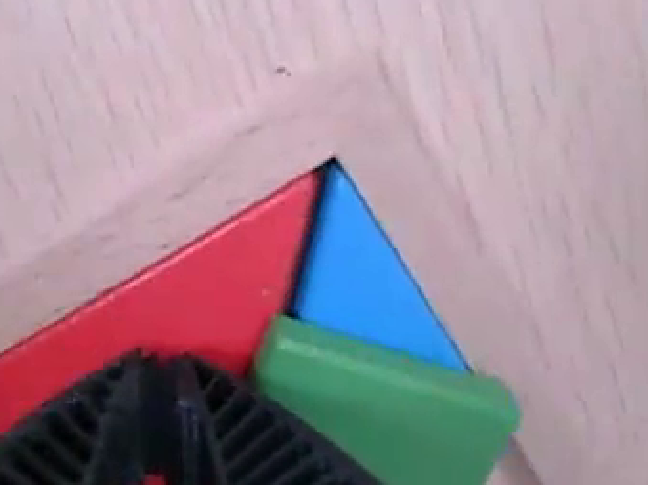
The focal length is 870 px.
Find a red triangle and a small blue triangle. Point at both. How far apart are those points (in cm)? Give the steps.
Red triangle: pixel (207, 302), depth ≈ 12.8 cm
Small blue triangle: pixel (360, 293), depth ≈ 12.6 cm
Offset in the image plane ≈ 2.2 cm
Depth offset = 12.8 − 12.6 = 0.2 cm
Distance = √(offset in the image plane² + depth offset²) = √(2.2² + 0.2²) = 2.2 cm
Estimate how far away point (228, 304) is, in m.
0.128
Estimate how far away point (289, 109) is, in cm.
12.0
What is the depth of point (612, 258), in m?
0.129
